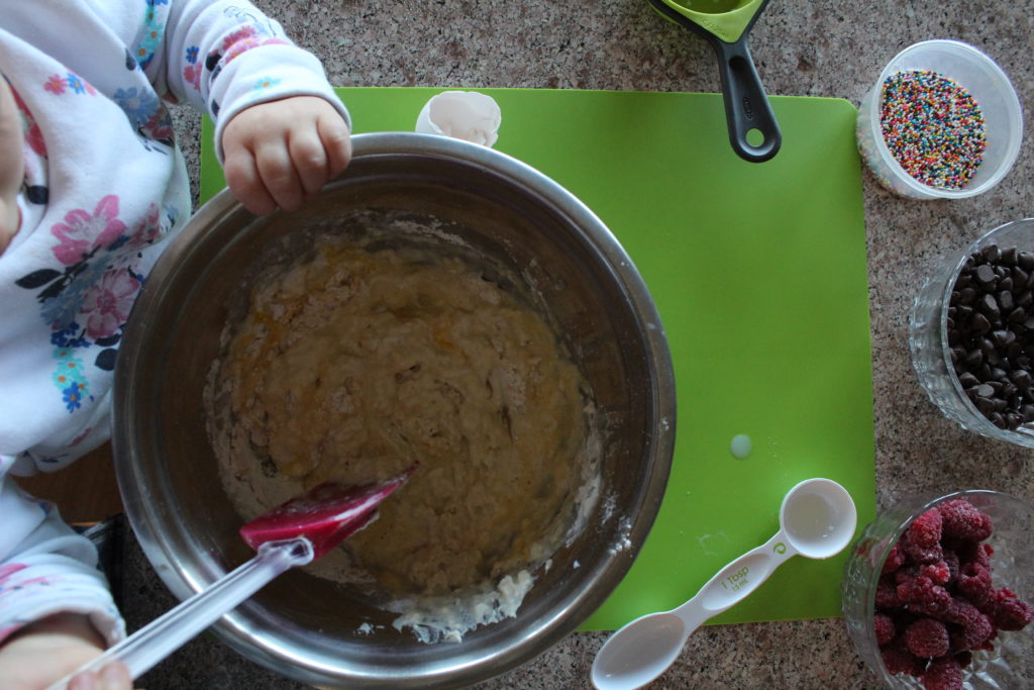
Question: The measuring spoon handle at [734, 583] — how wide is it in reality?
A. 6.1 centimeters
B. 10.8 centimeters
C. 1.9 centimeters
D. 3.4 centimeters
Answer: C

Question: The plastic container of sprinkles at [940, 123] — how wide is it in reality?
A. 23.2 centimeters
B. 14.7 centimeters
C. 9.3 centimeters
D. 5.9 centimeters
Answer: C

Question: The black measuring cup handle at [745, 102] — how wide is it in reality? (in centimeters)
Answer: 2.3 centimeters.

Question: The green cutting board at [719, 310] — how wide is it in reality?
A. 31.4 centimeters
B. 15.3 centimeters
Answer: A

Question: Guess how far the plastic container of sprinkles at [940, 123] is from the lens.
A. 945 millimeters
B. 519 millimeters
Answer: B

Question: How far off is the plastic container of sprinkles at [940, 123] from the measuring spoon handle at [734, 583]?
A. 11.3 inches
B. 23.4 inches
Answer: A

